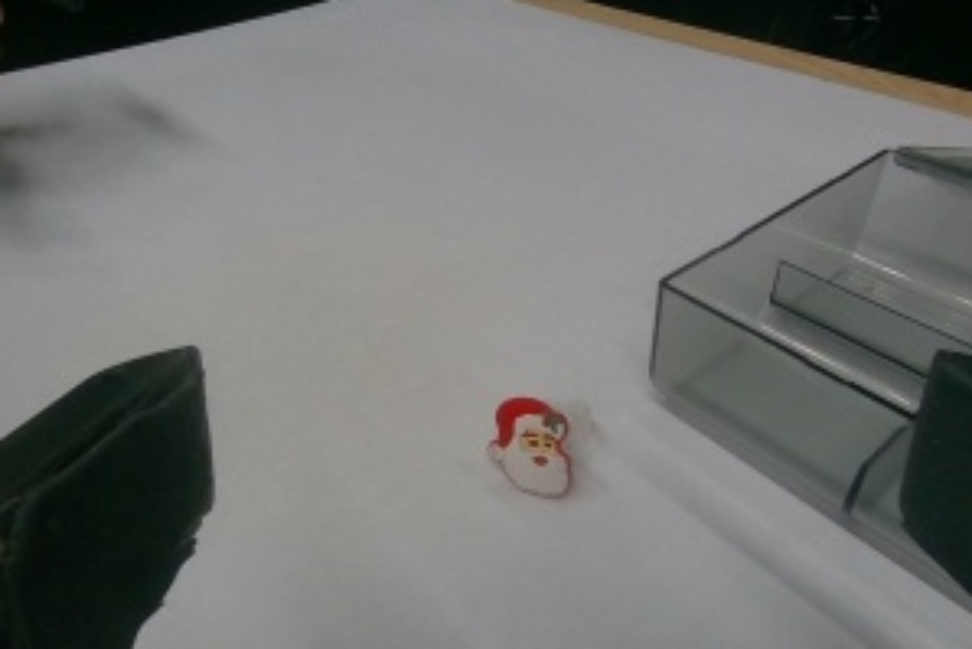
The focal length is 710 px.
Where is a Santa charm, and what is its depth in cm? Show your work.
Pixel: (526, 454)
Edge pixels: (528, 399), (528, 490)
Apparent size = 490 − 399 = 91 px
Actual size ≈ 2.5 cm
Distance from the camera = focal length × actual size / apparent size = 710 × 2.5 / 91 = 19.5 cm
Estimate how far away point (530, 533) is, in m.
0.18
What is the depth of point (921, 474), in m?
0.08
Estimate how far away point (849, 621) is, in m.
0.16
